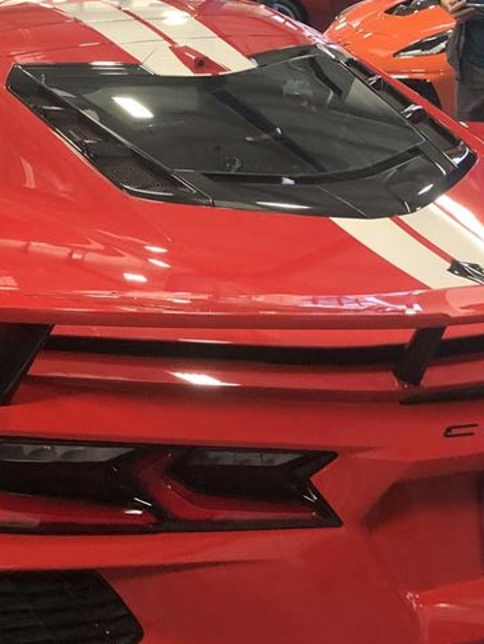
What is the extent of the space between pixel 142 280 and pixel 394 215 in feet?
1.76

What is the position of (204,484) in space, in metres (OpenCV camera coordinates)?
(-0.05, 0.20, 1.15)

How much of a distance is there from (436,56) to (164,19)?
342 cm

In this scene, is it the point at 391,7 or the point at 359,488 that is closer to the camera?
the point at 359,488

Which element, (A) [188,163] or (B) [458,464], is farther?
(A) [188,163]

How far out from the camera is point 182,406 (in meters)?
1.11

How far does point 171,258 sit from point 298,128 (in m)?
0.67

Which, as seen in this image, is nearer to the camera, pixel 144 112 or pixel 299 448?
pixel 299 448

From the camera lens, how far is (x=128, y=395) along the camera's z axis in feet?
3.67

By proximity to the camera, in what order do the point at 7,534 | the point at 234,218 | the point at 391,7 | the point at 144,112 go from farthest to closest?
the point at 391,7 > the point at 144,112 > the point at 234,218 > the point at 7,534

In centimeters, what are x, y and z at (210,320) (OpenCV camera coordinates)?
(-4, 0, 101)

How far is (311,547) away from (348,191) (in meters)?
0.76

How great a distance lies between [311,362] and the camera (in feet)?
3.79

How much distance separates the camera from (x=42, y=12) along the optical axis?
221 centimetres

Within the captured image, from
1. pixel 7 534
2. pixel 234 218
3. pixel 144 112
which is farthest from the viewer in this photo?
pixel 144 112

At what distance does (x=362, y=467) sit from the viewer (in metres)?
1.13

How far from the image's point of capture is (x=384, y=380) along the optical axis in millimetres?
1161

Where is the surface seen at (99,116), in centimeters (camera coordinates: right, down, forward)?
(-29, -41, 178)

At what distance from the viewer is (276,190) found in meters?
1.65

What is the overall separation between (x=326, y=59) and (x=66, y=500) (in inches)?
57.1

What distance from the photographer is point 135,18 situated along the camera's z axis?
7.15ft

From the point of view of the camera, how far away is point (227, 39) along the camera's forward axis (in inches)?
84.3

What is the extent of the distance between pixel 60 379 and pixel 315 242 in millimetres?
516
